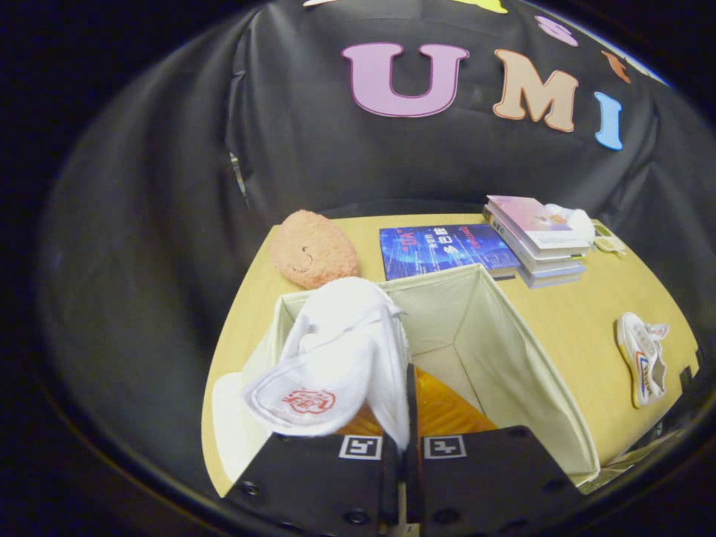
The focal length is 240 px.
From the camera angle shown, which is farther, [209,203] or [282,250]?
[209,203]

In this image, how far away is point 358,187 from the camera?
0.675 m

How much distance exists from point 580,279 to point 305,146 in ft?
2.613

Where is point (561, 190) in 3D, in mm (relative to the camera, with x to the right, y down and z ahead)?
(702, -338, 603)

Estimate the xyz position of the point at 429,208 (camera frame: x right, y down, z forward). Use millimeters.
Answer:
(217, -217, 716)

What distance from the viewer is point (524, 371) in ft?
0.497

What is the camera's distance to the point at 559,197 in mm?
624

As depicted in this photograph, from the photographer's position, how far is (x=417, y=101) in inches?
19.07

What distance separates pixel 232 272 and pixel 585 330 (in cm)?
87.3

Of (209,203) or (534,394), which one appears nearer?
(534,394)

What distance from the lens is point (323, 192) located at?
0.684m

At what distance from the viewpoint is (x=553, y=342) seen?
280 mm

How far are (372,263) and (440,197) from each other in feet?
1.279

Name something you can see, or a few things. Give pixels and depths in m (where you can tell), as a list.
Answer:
- blue book [442, 250]: 0.429 m
- open cream fabric storage box [517, 359]: 0.163 m
- white canvas shoe [338, 359]
- round pink plush [314, 248]: 0.402 m
- wooden table [570, 313]: 0.318 m

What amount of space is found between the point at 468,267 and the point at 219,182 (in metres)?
0.653

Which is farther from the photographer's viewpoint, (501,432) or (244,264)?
(244,264)

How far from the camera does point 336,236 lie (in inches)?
16.36

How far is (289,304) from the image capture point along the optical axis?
0.217 metres
